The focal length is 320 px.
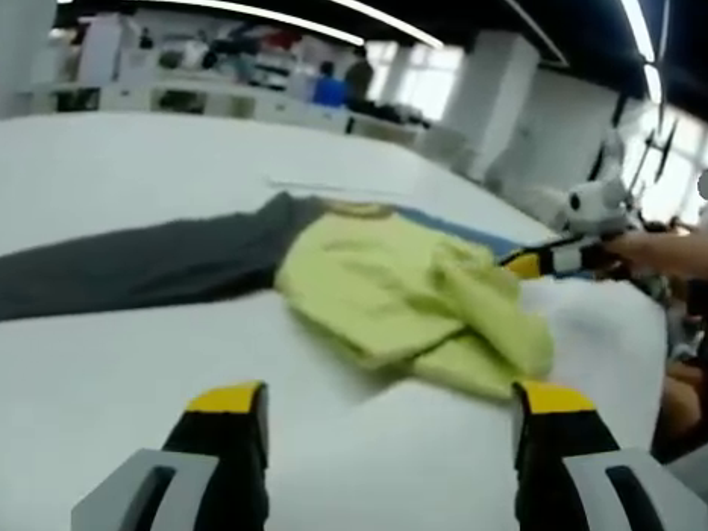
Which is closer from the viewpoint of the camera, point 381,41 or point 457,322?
point 457,322

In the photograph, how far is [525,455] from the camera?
6.7 cm

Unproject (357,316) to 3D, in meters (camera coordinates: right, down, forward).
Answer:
(0.002, 0.040, 0.252)

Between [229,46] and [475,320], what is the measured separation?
6.192m

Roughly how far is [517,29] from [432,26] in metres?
1.617

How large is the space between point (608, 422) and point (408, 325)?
0.212 metres

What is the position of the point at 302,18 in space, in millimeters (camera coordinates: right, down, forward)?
(-1094, -4498, 4624)

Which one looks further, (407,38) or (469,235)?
(407,38)

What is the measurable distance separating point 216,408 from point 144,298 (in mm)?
159

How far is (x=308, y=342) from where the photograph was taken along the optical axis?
0.733 feet

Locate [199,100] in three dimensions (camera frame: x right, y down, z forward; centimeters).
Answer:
(-229.7, -230.5, 382.1)

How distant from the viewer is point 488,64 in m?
3.533

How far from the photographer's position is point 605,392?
231mm

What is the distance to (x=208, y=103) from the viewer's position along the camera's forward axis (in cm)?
384.7

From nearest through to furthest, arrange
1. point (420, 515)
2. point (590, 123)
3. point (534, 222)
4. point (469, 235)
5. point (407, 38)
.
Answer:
point (420, 515), point (469, 235), point (534, 222), point (590, 123), point (407, 38)

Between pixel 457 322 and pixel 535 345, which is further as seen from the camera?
pixel 457 322

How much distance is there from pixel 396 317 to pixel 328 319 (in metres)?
0.061

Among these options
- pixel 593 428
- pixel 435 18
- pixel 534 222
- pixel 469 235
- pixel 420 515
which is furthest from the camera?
pixel 435 18

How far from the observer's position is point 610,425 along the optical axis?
191 mm

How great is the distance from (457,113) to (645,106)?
2.876 metres

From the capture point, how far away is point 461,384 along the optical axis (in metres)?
0.218

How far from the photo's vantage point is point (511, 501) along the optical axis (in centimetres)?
13.6

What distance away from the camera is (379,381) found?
0.207 meters
